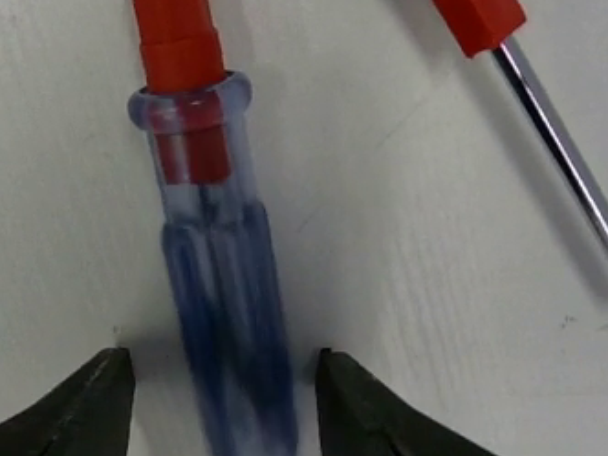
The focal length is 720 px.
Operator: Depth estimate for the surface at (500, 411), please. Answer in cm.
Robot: Approximately 15.6 cm
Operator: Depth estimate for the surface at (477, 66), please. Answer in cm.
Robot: Approximately 13.0 cm
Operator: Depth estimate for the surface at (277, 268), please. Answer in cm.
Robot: Approximately 14.0 cm
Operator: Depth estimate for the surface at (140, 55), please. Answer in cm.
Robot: Approximately 12.3 cm
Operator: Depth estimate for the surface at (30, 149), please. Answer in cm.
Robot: Approximately 12.7 cm
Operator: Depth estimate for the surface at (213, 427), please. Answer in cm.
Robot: Approximately 14.3 cm
